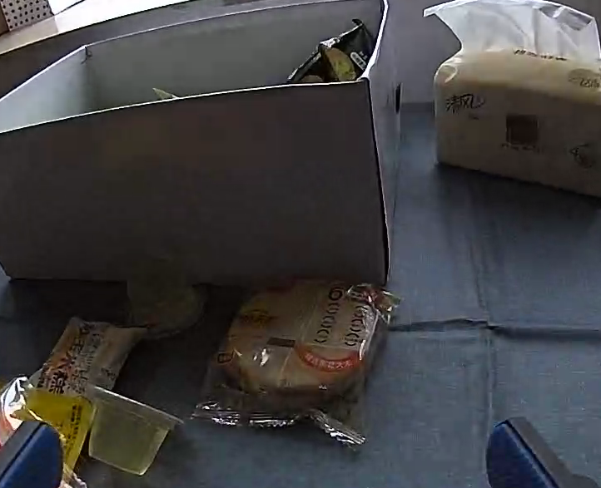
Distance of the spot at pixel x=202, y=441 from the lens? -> 22.2 cm.
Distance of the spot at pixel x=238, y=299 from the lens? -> 29.6 cm.
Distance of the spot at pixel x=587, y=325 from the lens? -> 23.6 cm.
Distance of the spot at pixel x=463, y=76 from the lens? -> 32.9 cm.
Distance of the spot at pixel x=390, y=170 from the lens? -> 30.8 cm.
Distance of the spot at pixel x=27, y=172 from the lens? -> 28.3 cm.
